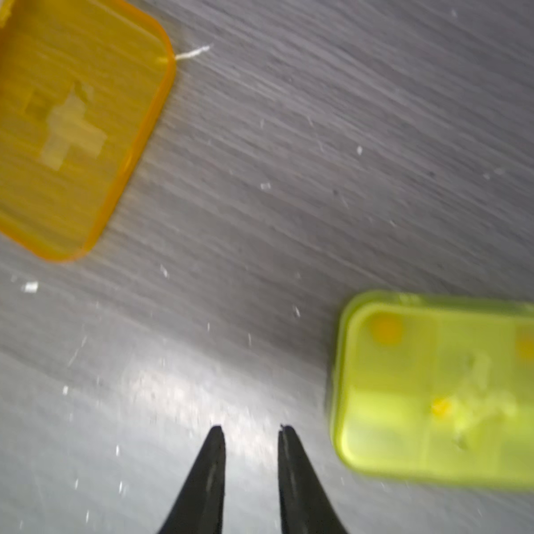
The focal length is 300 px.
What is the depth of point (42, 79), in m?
0.12
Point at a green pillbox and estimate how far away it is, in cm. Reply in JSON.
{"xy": [461, 393], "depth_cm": 13.1}
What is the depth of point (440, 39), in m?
0.12
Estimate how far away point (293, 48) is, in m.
0.12
